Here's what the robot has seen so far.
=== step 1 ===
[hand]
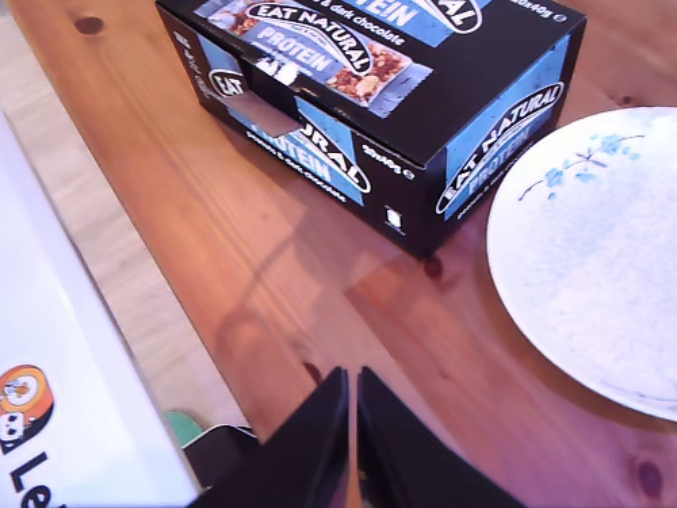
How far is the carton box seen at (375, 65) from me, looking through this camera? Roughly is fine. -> roughly 13 inches
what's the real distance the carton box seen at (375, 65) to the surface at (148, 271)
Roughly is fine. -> roughly 40 inches
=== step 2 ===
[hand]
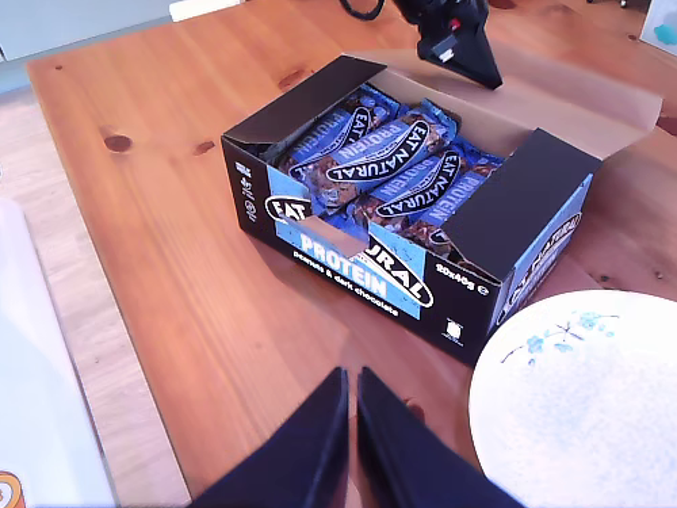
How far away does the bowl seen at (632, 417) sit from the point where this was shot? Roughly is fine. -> roughly 15 inches
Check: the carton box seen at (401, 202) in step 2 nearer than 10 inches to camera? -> no
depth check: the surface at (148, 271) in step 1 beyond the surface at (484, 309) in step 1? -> yes
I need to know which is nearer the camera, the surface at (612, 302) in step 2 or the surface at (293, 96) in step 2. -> the surface at (612, 302) in step 2
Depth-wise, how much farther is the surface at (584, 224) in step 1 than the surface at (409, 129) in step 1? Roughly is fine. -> roughly 2 inches
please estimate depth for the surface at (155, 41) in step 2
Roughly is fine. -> roughly 29 inches
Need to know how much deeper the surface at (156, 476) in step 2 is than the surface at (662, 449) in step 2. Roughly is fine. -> roughly 29 inches
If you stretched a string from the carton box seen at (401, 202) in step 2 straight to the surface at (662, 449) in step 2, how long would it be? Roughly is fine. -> roughly 9 inches
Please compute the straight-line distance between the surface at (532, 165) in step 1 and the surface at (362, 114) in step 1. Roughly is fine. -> roughly 4 inches
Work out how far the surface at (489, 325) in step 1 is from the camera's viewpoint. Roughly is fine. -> roughly 14 inches
